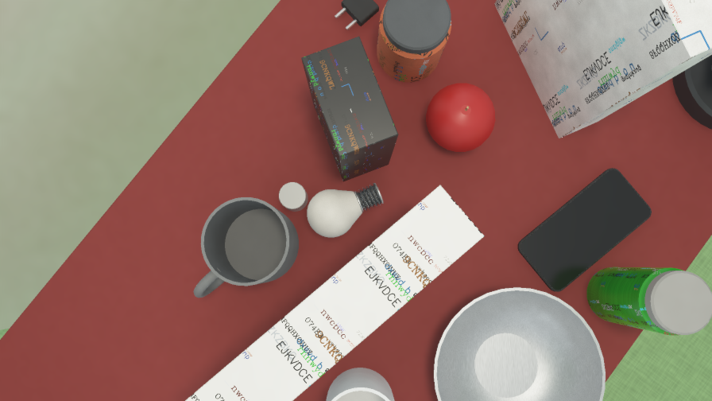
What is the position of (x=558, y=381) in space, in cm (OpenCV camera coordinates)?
(22.2, 19.8, 67.5)

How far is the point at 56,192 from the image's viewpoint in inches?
40.01

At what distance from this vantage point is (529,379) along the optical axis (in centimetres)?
68.3

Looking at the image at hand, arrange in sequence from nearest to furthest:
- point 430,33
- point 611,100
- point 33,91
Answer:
1. point 611,100
2. point 430,33
3. point 33,91

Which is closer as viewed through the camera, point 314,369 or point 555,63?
point 314,369

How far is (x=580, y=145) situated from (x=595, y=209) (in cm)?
7.6

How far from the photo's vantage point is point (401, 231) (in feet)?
1.629

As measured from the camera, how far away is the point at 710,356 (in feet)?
4.631

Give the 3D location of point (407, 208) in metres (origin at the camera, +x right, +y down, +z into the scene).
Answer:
(0.059, 0.009, 0.707)

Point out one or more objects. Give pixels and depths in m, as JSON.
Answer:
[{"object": "bowl", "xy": [519, 351], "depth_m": 0.686}, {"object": "mug", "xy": [246, 244], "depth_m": 0.698}, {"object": "plug", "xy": [358, 11], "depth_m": 0.715}, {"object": "box", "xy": [350, 108], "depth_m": 0.548}]

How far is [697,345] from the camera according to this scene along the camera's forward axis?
1.414 m

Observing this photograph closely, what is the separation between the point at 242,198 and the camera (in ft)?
1.989

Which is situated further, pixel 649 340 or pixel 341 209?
pixel 649 340

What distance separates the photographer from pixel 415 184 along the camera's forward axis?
2.328 feet

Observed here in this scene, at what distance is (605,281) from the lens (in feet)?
2.129

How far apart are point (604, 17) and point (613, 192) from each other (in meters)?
0.248

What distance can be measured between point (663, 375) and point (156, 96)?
1245 millimetres

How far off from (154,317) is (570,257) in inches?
18.60
